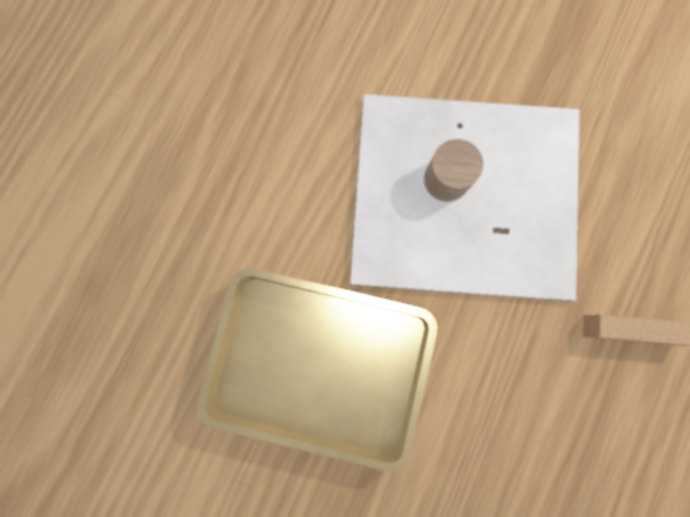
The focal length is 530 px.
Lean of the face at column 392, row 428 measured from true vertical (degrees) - 89 deg
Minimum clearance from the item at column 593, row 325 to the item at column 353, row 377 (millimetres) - 115 millimetres
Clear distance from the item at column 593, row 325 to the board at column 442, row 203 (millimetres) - 14 millimetres
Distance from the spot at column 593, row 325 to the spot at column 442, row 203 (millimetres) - 140 millimetres
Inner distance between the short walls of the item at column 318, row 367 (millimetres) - 138 millimetres
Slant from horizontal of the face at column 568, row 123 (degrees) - 0 deg
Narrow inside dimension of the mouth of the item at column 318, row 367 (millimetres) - 101 millimetres
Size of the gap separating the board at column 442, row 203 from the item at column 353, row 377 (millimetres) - 7 millimetres
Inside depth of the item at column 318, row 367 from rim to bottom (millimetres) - 27 millimetres
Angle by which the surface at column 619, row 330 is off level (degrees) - 0 deg
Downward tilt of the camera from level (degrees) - 83 deg
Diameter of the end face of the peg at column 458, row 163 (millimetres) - 35 millimetres
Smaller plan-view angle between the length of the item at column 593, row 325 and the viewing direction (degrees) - 85 deg
